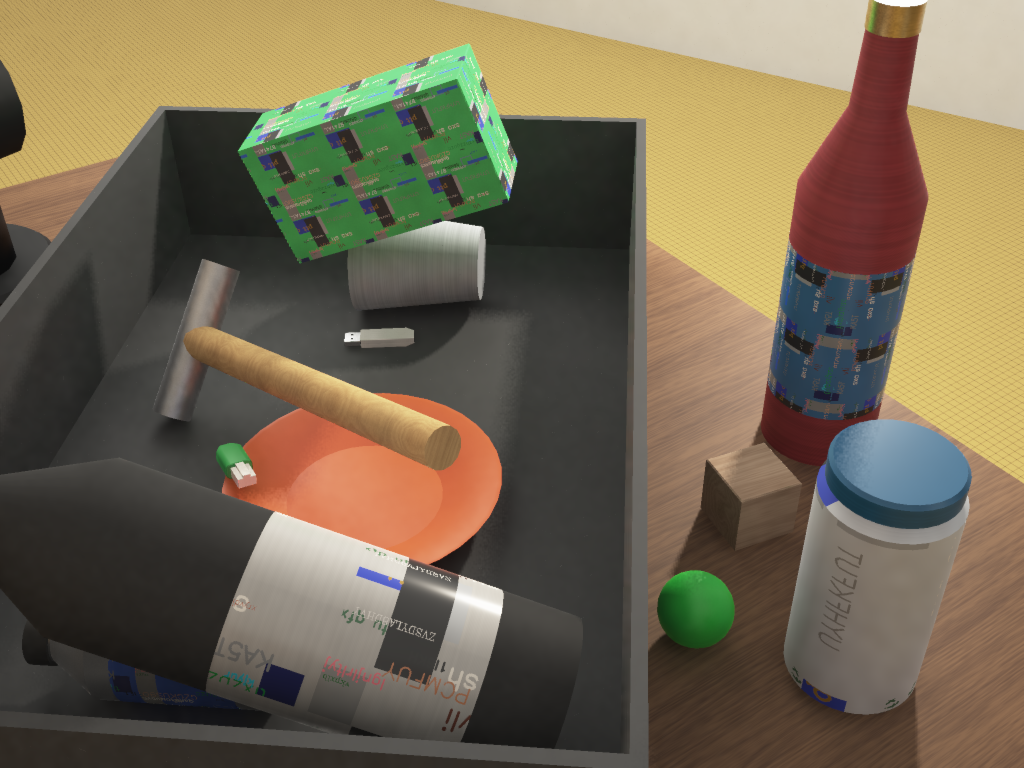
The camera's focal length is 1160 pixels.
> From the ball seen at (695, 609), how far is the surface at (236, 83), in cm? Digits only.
289.2
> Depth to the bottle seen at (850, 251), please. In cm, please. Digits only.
67.6
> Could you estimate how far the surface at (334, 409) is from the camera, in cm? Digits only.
66.3
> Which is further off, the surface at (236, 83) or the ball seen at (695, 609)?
surface at (236, 83)
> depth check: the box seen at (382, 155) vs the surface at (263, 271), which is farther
surface at (263, 271)
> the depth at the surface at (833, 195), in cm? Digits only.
66.7
